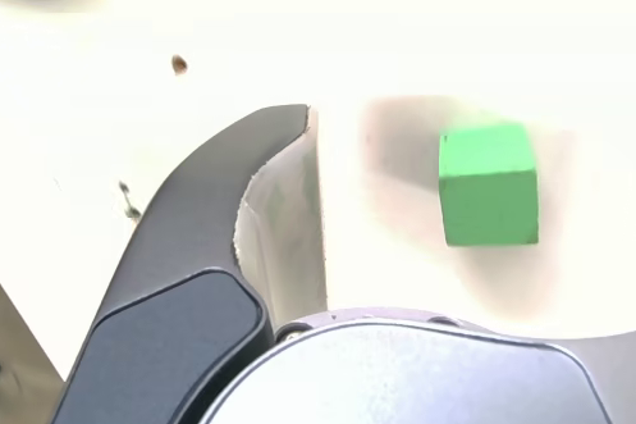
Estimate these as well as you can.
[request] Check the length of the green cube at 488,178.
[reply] 5.5 cm
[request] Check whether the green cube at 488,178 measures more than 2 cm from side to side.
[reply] Yes
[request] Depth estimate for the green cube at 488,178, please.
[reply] 20.5 cm
